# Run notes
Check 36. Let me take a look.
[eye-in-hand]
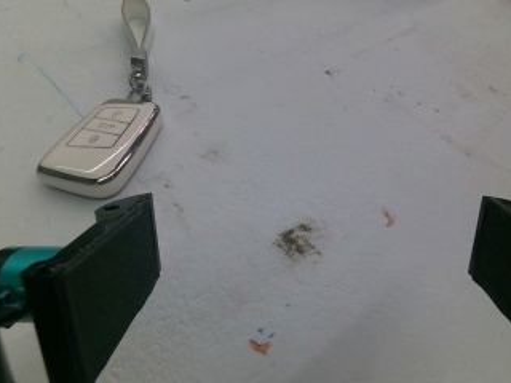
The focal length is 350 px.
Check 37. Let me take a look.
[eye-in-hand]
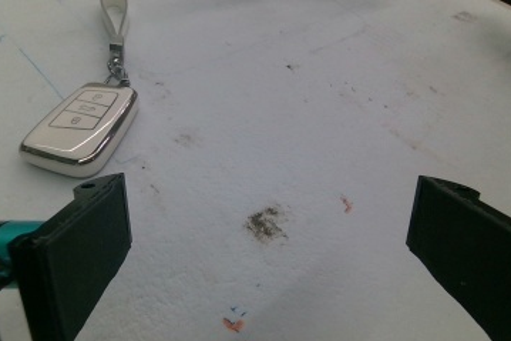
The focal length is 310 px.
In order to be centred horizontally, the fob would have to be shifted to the right.
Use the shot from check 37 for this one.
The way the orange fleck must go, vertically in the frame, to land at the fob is up.
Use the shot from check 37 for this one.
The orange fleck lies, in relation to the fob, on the right side of it in the image.
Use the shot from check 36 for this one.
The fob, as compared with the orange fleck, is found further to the left in the image.
